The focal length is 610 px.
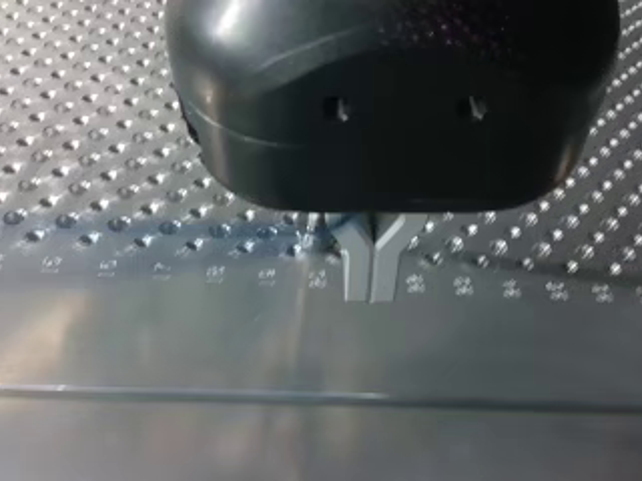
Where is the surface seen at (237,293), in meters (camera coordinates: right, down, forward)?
(-0.031, 0.020, 0.229)

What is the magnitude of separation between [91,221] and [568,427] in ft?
0.638

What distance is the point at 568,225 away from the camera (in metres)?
0.288

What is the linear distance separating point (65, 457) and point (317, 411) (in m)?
0.076

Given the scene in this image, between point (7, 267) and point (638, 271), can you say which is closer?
point (7, 267)

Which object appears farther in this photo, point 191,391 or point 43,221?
point 43,221

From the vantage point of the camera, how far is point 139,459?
0.178 meters

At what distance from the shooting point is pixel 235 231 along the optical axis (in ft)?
0.831

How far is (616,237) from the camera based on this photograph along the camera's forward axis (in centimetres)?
28.2

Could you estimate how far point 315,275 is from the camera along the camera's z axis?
0.790 feet

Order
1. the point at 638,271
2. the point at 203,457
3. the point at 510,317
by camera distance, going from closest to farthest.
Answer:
the point at 203,457 < the point at 510,317 < the point at 638,271

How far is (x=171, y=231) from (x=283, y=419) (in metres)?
0.097

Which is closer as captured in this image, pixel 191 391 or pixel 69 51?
pixel 191 391

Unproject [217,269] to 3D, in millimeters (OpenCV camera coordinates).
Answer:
(-40, 11, 237)

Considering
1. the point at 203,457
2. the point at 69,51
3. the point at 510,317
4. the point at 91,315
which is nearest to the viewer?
the point at 203,457

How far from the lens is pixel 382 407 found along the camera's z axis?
0.659 feet

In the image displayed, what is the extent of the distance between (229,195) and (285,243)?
0.038 m

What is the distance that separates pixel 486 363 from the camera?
220 mm

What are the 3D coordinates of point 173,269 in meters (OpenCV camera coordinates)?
(-0.057, 0.011, 0.234)

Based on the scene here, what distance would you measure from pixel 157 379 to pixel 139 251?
0.061m

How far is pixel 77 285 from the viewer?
22.3 cm

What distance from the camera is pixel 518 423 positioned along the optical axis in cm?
20.3

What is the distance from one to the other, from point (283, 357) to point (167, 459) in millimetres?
51
